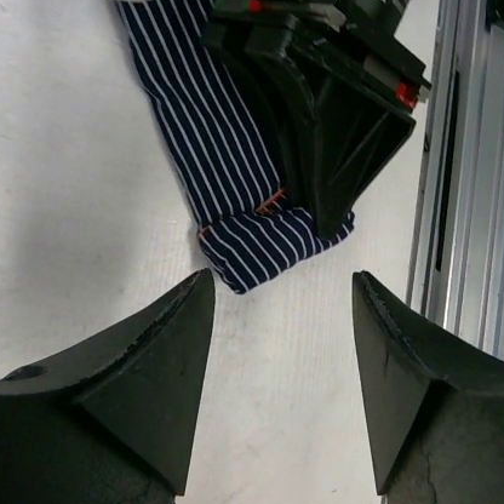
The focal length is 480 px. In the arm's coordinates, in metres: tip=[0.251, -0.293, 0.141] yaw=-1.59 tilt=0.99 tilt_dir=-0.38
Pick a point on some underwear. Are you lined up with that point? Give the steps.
Underwear: pixel (200, 122)
Where the gripper would land if lowered vertically: (181, 257)
Offset right in the image: about 0.008 m
Offset up in the image: about 0.074 m
Image right, in the arm's axes = (cos(yaw), sin(yaw)) = (cos(-1.59), sin(-1.59)) = (-0.019, -1.000)
Image up, in the arm's axes = (-sin(yaw), cos(yaw)) = (1.000, -0.019)
Move = offset right * image right + offset up * image up = 0.008 * (-0.019, -1.000) + 0.074 * (1.000, -0.019) = (0.074, -0.009) m
New position = tip + move = (0.251, -0.293) + (0.074, -0.009) = (0.325, -0.302) m
Distance to move = sqrt(0.074^2 + (-0.009)^2) = 0.075 m
Lined up (within 0.02 m)? 0.075 >= 0.02, so no
